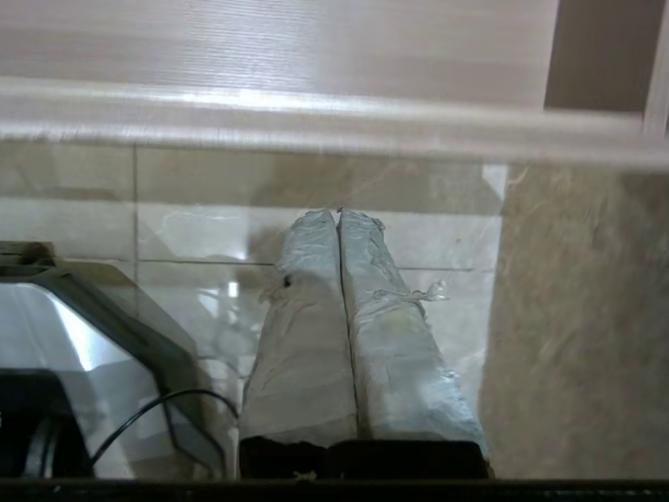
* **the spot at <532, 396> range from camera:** 0.63m
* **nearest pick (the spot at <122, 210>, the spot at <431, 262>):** the spot at <122, 210>
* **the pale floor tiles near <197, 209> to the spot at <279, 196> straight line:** 0.11m
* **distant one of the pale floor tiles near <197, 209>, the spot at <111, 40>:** the pale floor tiles near <197, 209>
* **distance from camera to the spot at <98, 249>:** 0.61m
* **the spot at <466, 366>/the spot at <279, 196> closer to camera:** the spot at <279, 196>
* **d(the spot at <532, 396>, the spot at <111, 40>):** 0.65m
